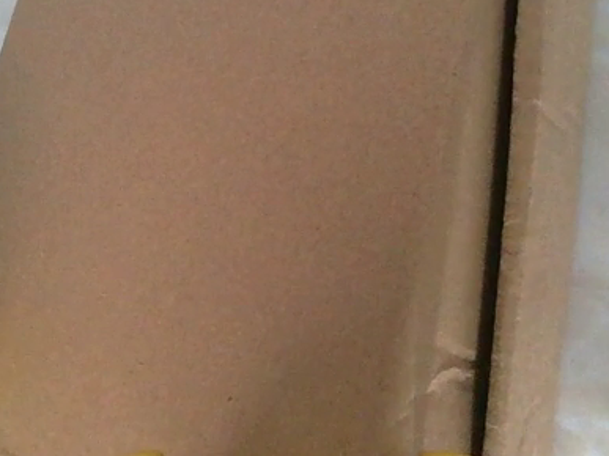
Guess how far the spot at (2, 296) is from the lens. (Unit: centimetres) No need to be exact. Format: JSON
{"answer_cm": 15}
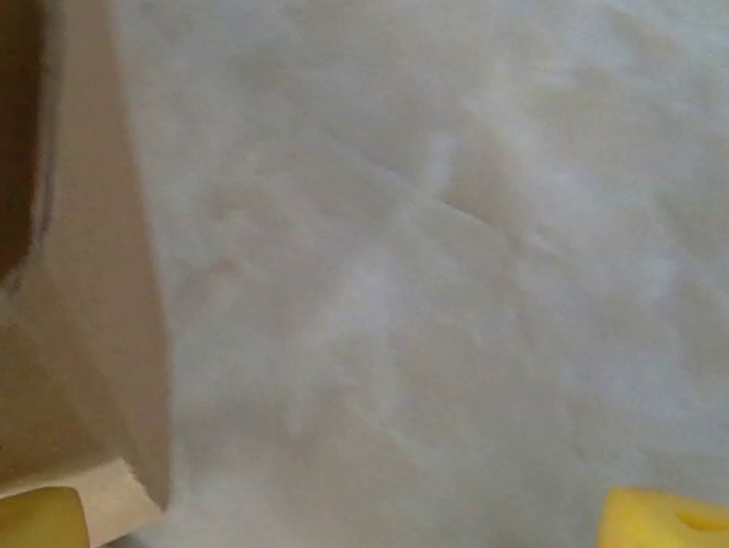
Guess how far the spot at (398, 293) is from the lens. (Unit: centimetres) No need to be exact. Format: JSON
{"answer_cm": 22}
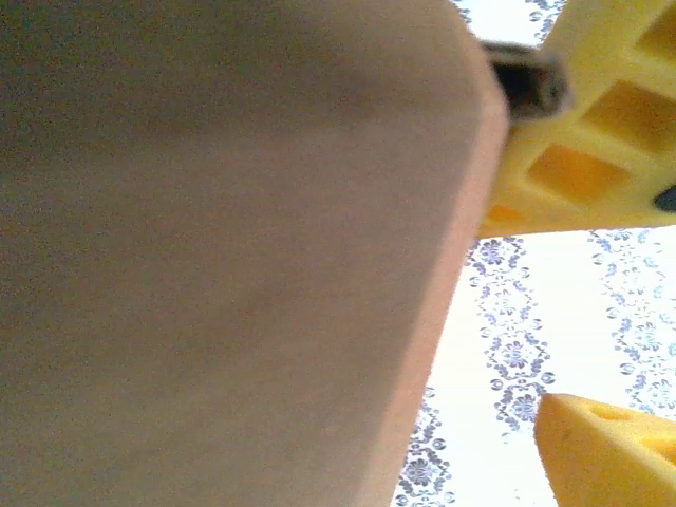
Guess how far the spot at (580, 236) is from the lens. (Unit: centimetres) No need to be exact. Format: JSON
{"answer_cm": 46}
